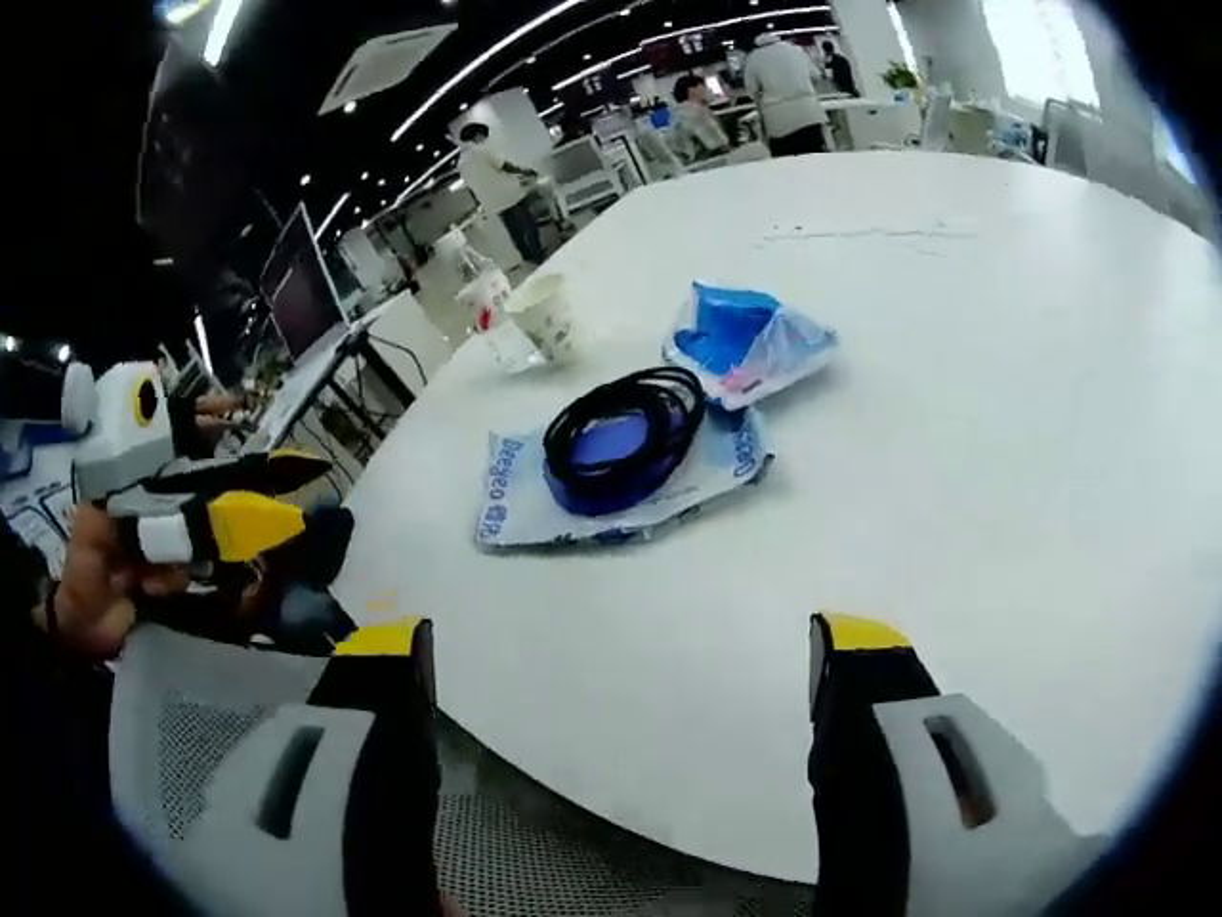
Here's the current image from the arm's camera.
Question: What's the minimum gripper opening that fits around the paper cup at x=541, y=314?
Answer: 5.0 centimetres

